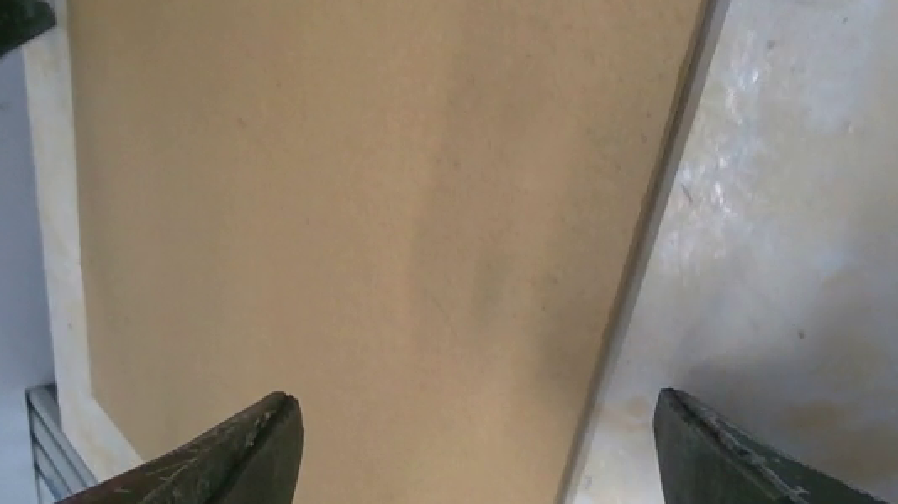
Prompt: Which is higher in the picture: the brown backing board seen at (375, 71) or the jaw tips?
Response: The brown backing board seen at (375, 71).

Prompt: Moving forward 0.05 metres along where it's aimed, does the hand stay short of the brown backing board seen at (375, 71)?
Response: Yes.

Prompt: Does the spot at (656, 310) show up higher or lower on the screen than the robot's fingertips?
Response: Higher.

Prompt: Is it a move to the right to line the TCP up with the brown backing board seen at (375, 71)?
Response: No.

